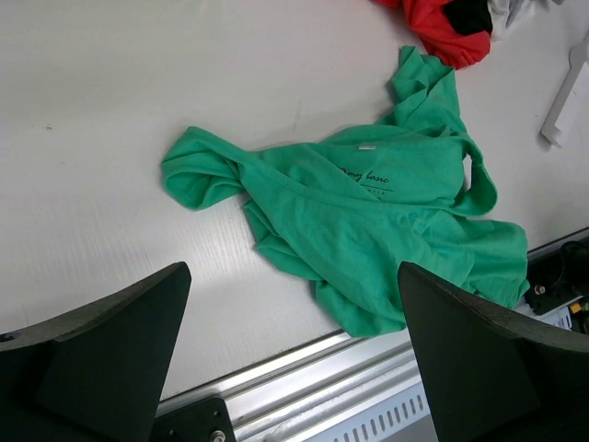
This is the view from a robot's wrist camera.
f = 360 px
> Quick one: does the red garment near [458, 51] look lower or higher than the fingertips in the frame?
higher
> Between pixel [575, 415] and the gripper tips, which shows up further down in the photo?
pixel [575, 415]
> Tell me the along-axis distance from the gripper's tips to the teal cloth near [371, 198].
151 mm
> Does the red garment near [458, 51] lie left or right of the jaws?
right
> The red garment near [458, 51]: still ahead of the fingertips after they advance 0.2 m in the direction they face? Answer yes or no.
yes
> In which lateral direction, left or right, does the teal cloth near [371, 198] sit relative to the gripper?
right
